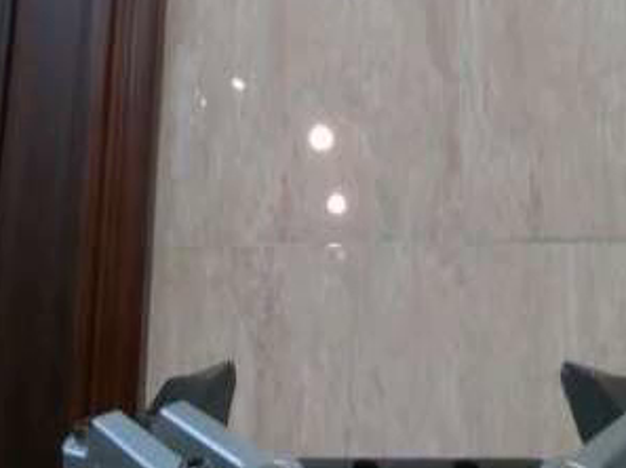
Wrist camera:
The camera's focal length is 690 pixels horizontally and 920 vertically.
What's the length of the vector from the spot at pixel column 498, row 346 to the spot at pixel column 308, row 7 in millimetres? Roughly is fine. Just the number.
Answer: 259
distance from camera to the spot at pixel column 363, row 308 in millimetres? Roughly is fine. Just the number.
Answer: 527
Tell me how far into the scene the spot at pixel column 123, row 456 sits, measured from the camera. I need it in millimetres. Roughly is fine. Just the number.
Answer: 154
